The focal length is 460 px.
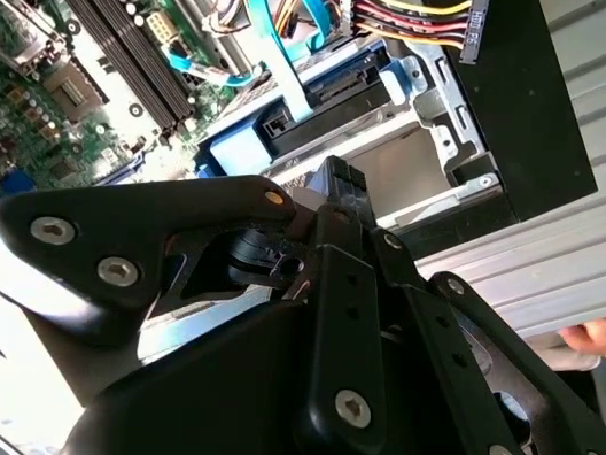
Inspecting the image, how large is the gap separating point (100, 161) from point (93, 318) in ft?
1.278

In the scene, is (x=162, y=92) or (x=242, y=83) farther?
(x=162, y=92)

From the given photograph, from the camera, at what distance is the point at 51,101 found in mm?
390

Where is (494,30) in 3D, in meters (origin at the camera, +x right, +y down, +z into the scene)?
(0.073, -0.075, 0.170)

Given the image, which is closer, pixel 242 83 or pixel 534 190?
pixel 534 190

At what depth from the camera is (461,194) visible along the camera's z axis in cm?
21.7

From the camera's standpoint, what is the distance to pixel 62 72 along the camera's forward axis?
1.221 ft

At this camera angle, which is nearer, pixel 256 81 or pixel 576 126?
pixel 576 126

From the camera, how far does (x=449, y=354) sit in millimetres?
85

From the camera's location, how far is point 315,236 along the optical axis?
0.366ft

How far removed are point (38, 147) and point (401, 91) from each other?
361 mm

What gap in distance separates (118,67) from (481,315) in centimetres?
34.4

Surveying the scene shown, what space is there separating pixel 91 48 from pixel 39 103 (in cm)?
7.6

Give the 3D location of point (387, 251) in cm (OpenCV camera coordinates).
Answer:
(2.3, 0.6, 12.2)

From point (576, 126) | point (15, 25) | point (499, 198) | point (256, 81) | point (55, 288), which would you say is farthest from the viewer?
point (15, 25)

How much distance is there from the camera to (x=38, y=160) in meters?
0.425

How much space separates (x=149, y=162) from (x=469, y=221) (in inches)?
11.72

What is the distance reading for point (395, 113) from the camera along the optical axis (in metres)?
0.217

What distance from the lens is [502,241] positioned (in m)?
0.425

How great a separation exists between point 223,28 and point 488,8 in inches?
8.71

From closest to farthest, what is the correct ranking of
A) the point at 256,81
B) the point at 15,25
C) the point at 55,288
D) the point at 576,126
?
1. the point at 55,288
2. the point at 576,126
3. the point at 256,81
4. the point at 15,25

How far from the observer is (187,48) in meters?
0.346

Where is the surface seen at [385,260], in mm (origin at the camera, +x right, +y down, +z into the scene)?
(21, 8, 117)
